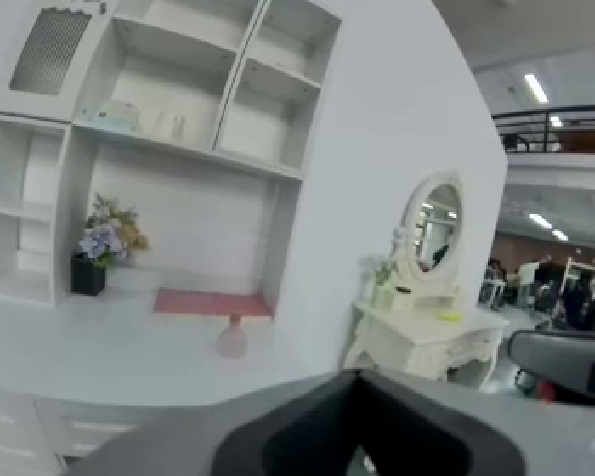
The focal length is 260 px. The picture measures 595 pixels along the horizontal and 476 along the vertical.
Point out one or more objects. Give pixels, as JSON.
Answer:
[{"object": "container", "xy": [235, 339]}]

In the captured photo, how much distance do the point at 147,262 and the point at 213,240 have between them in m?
0.288

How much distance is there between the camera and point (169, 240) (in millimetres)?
1031

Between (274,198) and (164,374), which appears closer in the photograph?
(164,374)

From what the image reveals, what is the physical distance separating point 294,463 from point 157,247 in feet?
3.653

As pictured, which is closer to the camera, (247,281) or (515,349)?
(515,349)

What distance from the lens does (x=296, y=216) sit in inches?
41.41

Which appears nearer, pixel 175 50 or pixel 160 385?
pixel 160 385

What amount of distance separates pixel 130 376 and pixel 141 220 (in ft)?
1.991

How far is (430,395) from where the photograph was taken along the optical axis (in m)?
0.072

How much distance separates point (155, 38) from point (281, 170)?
2.325 feet

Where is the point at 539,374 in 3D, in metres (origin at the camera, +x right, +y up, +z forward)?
(0.137, -0.081, 0.097)

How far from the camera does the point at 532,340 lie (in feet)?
0.349

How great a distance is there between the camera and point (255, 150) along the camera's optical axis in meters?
1.129

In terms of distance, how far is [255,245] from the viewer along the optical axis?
3.865 ft

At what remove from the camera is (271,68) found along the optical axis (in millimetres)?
927

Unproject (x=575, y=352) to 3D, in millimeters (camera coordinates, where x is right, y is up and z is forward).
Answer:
(149, -64, 83)

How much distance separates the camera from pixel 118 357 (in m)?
0.624
